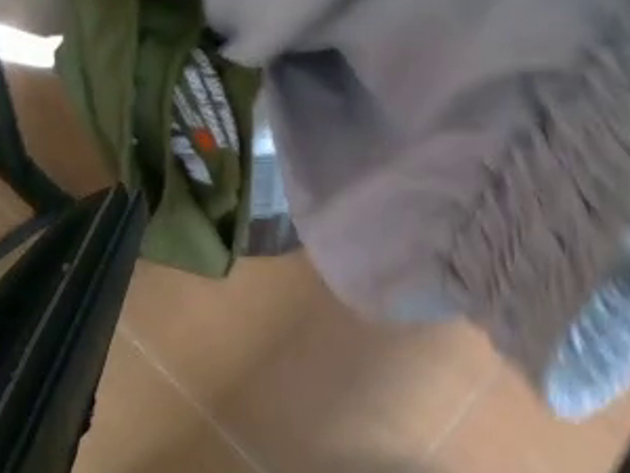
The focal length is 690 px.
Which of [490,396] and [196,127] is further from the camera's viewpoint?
[490,396]

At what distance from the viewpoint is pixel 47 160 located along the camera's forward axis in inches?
37.58

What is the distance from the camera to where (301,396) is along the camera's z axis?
2.787ft

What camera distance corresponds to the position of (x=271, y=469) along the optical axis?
798mm

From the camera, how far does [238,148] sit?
0.561m

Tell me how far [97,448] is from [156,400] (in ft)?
0.267

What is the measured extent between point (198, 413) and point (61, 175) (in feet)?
1.246

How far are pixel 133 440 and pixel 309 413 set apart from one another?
20.6 cm

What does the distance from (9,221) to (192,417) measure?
0.347m

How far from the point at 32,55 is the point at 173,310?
1.477 ft

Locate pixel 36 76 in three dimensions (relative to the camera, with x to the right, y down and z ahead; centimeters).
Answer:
(-40.5, -23.4, 102.0)

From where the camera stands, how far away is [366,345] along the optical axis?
898mm

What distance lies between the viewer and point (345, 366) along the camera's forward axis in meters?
0.880

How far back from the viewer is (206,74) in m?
0.513

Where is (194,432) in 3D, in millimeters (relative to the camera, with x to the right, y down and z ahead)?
(-138, 225, 803)

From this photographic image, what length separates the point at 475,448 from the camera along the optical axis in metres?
0.860

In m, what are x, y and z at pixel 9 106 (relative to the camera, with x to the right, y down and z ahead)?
(-0.374, -0.161, 0.858)

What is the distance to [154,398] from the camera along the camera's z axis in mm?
813

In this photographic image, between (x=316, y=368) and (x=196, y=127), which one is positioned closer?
(x=196, y=127)

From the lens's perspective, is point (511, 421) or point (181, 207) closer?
point (181, 207)

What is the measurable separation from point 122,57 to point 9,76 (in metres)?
0.588
